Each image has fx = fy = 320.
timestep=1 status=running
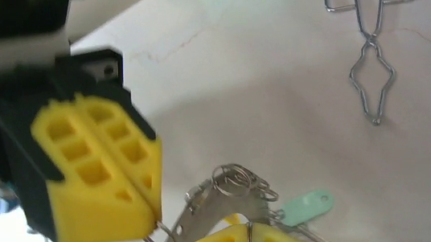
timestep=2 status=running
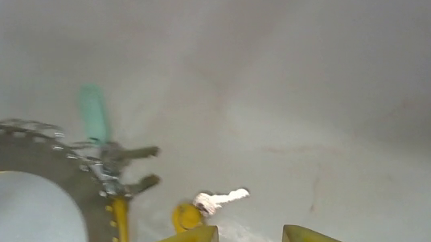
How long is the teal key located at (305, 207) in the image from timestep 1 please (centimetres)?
4.9 cm
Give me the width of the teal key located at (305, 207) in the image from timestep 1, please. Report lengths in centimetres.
2.2 cm
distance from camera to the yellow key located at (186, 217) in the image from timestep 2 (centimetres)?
21.2 cm
